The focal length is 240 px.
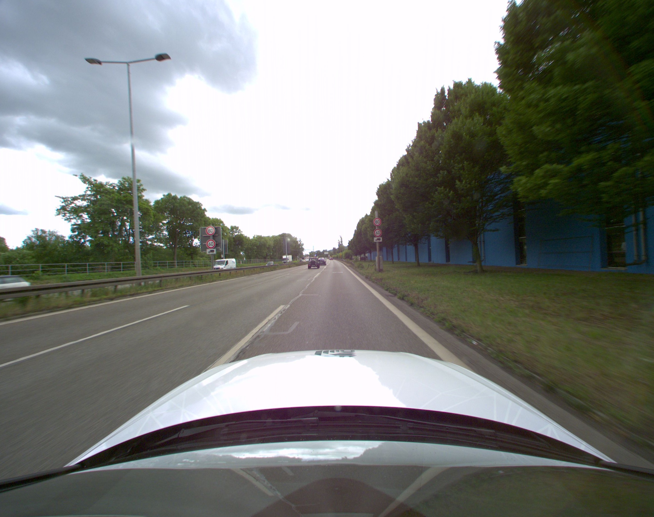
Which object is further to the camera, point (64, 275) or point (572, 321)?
point (64, 275)

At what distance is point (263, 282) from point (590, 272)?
1912cm

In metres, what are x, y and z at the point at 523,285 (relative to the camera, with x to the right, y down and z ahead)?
(7.63, 1.10, 9.72)

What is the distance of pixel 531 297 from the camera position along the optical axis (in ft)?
23.7

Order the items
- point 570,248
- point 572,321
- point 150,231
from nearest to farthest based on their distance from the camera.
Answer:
point 572,321
point 570,248
point 150,231

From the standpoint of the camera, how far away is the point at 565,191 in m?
7.31

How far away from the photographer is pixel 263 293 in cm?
1087

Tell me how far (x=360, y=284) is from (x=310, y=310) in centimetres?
756

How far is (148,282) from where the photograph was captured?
44.5 ft

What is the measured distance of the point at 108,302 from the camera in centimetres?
924

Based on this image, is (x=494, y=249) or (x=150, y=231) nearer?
(x=494, y=249)

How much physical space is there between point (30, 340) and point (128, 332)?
153cm

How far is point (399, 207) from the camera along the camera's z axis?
687 inches

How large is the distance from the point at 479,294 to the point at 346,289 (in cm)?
573

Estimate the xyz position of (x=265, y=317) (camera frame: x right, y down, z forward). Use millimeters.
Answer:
(-1734, 1578, 6452)

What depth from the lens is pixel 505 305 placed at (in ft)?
20.2

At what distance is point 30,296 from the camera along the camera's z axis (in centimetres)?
765

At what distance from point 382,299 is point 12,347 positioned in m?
8.92

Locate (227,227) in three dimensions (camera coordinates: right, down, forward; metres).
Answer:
(-30.16, -8.36, 71.21)

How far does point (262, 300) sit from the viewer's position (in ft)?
30.3

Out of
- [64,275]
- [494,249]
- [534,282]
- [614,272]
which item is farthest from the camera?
[64,275]

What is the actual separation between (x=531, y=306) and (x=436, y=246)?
32.5 meters

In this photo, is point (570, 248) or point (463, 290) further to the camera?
point (570, 248)
